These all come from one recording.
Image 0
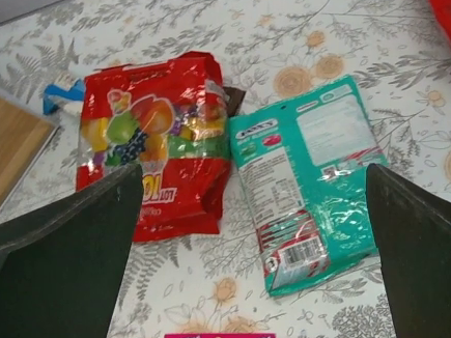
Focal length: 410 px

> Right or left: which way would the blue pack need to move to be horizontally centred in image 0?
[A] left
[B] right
A
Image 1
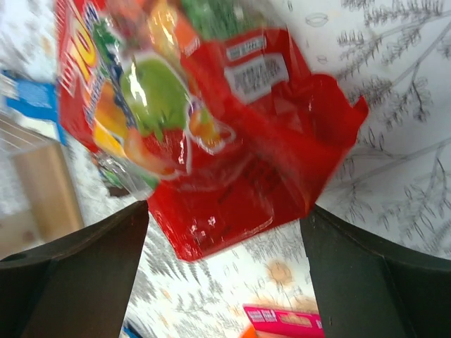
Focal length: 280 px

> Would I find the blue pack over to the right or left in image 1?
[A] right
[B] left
B
